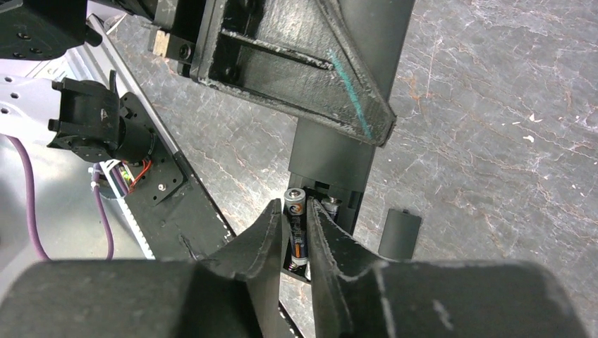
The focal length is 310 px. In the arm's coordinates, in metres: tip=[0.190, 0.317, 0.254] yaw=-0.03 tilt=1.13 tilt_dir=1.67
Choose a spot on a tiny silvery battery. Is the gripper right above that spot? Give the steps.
Tiny silvery battery: pixel (295, 193)
Spot straight below the gripper: (294, 204)
Error right in the image ≈ 0.003 m
Error up in the image ≈ 0.004 m
Image right, in the arm's axes = (cos(yaw), sin(yaw)) = (cos(-0.03), sin(-0.03)) = (1.000, -0.030)
Image up, in the arm's axes = (-sin(yaw), cos(yaw)) = (0.030, 1.000)
Move = error right × image right + error up × image up = 0.003 × (1.000, -0.030) + 0.004 × (0.030, 1.000) = (0.003, 0.004) m
New position = tip + move = (0.190, 0.317) + (0.003, 0.004) = (0.193, 0.321) m
Distance to move = √(0.003² + 0.004²) = 0.005 m
Lined up (within 0.02 m)? 0.005 < 0.02, so yes
